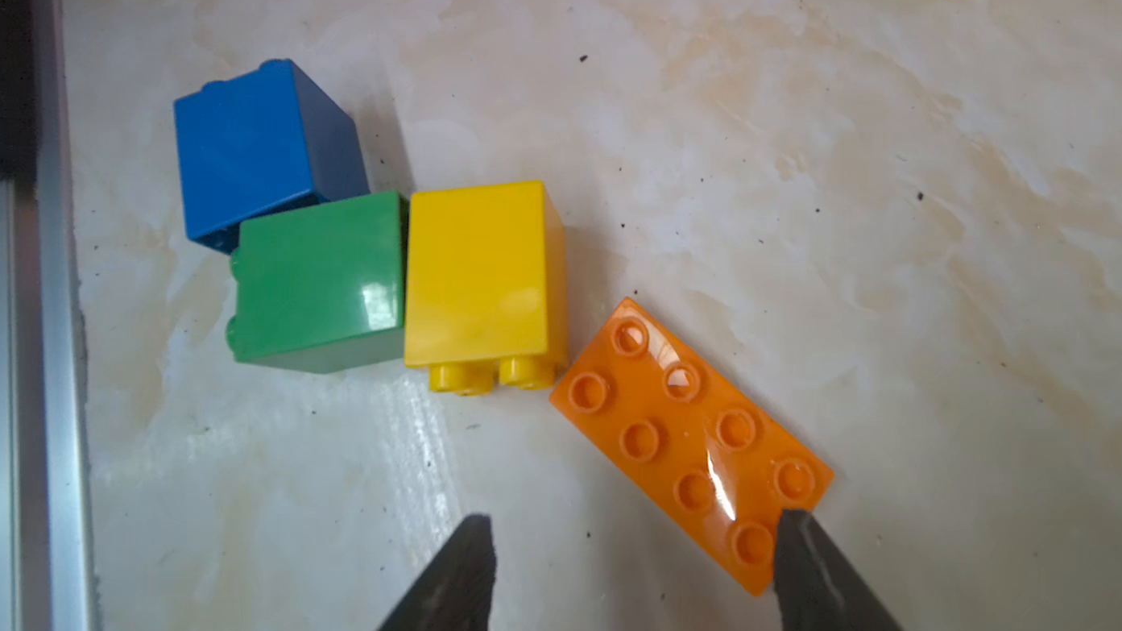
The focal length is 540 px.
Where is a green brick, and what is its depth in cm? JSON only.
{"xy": [316, 282], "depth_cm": 12.4}
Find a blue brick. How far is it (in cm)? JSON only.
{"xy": [261, 148], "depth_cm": 13.6}
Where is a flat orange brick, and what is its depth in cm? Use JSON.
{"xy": [689, 445], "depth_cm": 13.0}
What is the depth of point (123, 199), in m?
0.17
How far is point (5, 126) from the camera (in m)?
0.17
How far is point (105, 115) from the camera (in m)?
0.18
